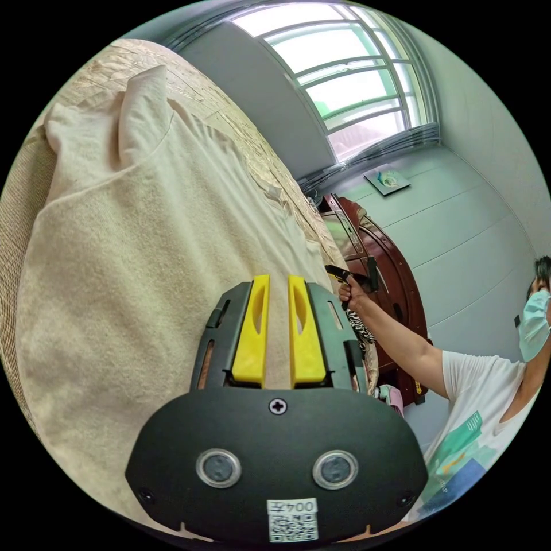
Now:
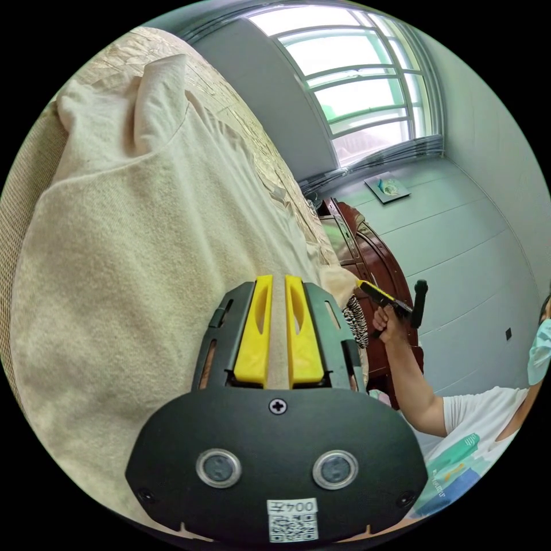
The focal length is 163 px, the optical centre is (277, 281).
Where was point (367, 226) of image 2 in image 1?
[369, 220]
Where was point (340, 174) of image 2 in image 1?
[338, 169]
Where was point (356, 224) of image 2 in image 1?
[358, 219]
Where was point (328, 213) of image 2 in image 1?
[329, 209]
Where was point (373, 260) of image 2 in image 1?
[377, 253]
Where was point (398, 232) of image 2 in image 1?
[400, 224]
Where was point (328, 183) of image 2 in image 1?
[327, 179]
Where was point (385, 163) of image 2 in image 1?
[383, 155]
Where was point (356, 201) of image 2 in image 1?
[356, 195]
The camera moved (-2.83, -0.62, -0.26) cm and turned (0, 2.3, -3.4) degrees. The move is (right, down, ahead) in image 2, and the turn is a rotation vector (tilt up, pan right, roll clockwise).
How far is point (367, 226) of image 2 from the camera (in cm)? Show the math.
Match in image 1: (369, 220)
Lens distortion: too large to triangulate
Depth: about 310.4 cm
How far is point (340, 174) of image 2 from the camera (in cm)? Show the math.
Match in image 1: (338, 169)
Lens distortion: too large to triangulate
Depth: about 375.8 cm
